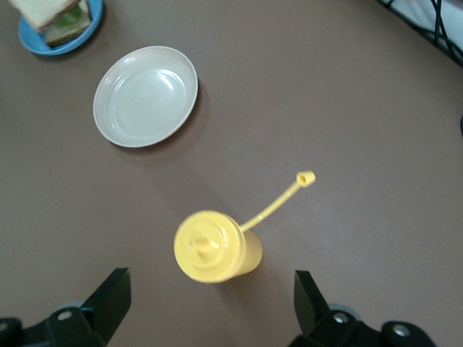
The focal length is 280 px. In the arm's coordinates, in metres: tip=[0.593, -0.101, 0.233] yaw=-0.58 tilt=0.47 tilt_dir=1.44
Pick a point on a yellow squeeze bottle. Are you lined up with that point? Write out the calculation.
Yellow squeeze bottle: at (213, 248)
Spot straight below the gripper: (238, 272)
Gap right in the image ≈ -0.020 m
Gap up in the image ≈ 0.019 m
Image right, in the arm's axes = (cos(yaw), sin(yaw)) = (cos(-0.58), sin(-0.58)) = (0.836, -0.548)
Image up, in the arm's axes = (-sin(yaw), cos(yaw)) = (0.548, 0.836)
Move = gap right · image right + gap up · image up = -0.020 · (0.836, -0.548) + 0.019 · (0.548, 0.836) = (-0.006, 0.027) m
New position = tip + move = (0.593, -0.101) + (-0.006, 0.027) = (0.587, -0.074) m
Length of the move = √((-0.006)² + 0.027²) = 0.028 m
Lined up (within 0.02 m)? 0.028 ≥ 0.02, so no
